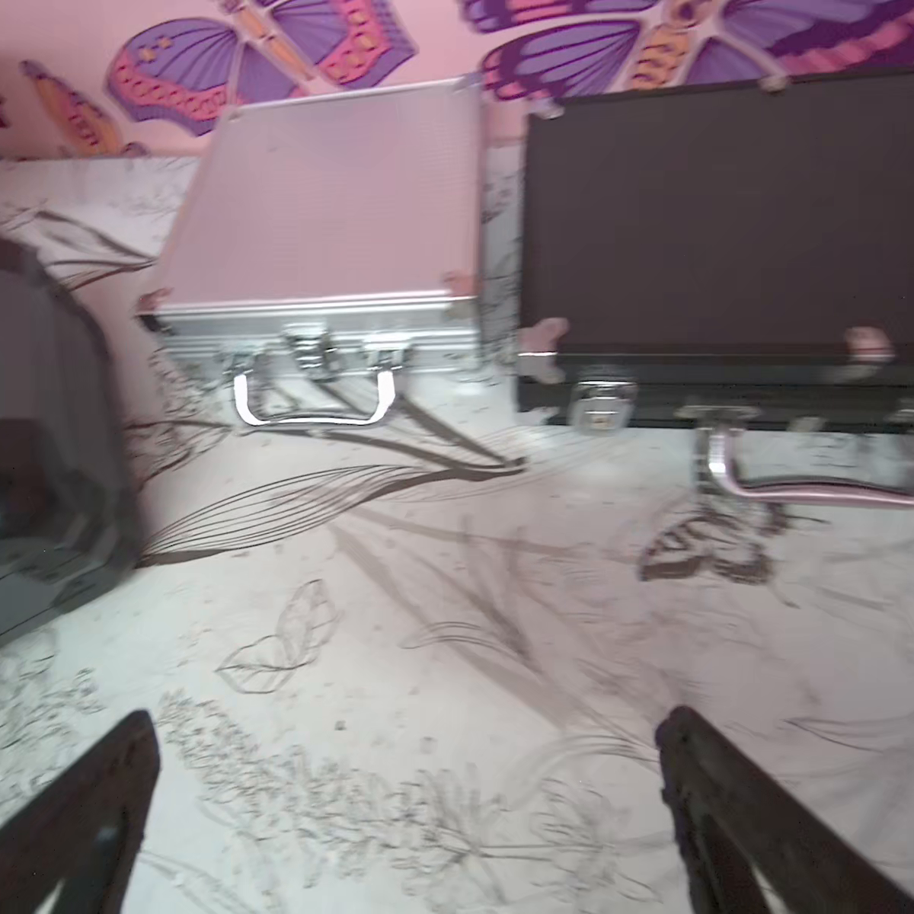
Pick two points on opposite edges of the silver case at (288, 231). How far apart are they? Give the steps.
Real span ≈ 20.7 cm
Opposite edges: (169, 237), (479, 222)
Span in pixels = sqrt((479 - 169)^2 + (237 - 222)^2) = 310 px
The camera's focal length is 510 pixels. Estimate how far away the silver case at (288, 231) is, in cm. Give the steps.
Distance = focal length * real span / span in pixels = 510 * 20.7 / 310 = 34.1 cm
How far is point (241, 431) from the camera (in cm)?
33.7
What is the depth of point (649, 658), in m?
0.237
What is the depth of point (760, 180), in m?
0.282
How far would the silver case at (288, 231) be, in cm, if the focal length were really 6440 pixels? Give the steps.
Distance = focal length * real span / span in pixels = 6440 * 20.7 / 310 = 430.0 cm
